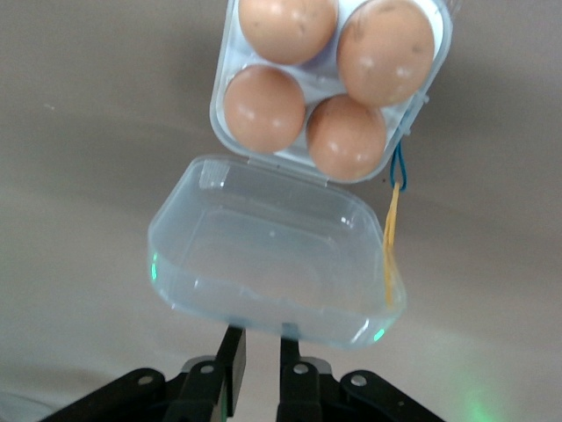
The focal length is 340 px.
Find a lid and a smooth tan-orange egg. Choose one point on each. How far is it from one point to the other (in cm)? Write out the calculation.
Lid: pixel (256, 246), depth ≈ 18.3 cm
Smooth tan-orange egg: pixel (346, 131), depth ≈ 17.1 cm
Offset in the image plane ≈ 7.5 cm
Depth offset = 18.3 − 17.1 = 1.2 cm
Straight-line distance = √(offset in the image plane² + depth offset²) = √(7.5² + 1.2²) = 7.6 cm
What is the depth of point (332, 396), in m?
0.110
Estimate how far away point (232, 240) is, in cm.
17.9
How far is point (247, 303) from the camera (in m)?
0.123
